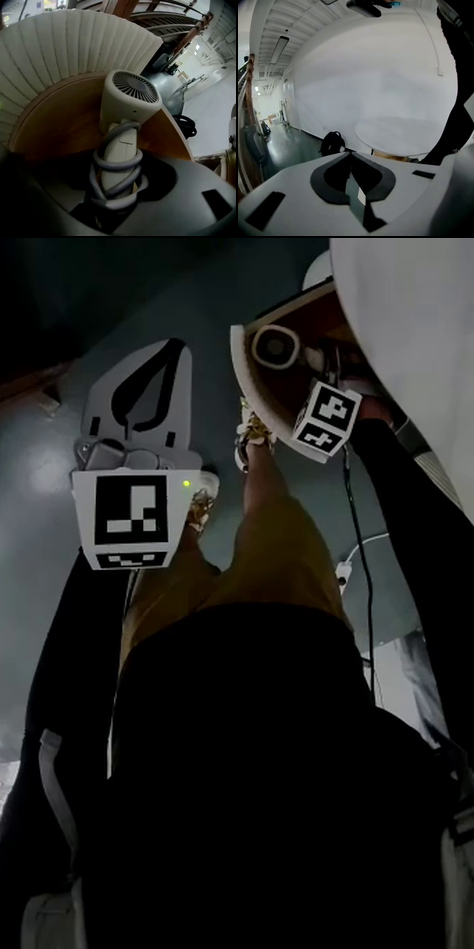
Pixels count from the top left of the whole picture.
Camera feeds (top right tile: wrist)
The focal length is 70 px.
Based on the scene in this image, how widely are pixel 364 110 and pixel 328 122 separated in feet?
2.34

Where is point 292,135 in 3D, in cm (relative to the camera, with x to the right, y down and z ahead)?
(-196.1, 55.5, 162.7)

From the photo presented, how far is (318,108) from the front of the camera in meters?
1.22

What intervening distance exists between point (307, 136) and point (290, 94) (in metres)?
1.43

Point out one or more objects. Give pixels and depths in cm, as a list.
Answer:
- black backpack (332, 142): 88.6 cm

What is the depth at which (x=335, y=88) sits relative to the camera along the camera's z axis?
0.96m

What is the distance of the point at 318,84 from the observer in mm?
1071

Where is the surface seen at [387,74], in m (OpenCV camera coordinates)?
(0.350, -0.470, 0.662)

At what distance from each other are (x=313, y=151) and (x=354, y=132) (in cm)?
93.8

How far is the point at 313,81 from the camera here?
3.618ft

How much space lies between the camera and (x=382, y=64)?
2.120ft

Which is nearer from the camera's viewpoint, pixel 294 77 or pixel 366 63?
pixel 366 63

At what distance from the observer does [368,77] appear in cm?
75.3

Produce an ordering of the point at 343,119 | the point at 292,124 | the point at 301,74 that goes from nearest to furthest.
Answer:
the point at 343,119, the point at 301,74, the point at 292,124

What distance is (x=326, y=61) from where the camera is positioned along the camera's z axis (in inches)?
34.91

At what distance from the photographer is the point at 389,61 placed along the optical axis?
1.980 ft

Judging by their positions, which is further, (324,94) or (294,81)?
(294,81)

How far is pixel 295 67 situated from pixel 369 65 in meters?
1.99
